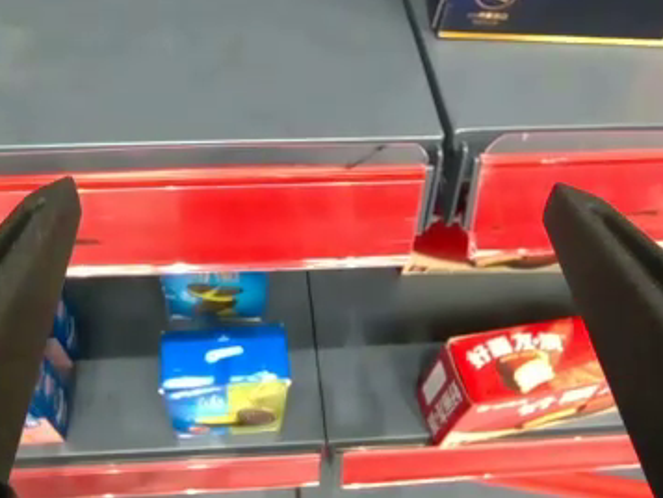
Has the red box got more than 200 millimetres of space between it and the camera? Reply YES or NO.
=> YES.
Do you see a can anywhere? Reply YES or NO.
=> NO.
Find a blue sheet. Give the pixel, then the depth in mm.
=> I don't see any blue sheet in this image.
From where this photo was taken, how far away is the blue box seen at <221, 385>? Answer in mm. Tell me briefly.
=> I'd estimate 438 millimetres.
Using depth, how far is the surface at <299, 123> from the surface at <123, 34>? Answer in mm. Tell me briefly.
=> The distance is about 81 millimetres.
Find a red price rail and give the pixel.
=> <238, 220>
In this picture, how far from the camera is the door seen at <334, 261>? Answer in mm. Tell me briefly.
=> There isn't a door in this view.
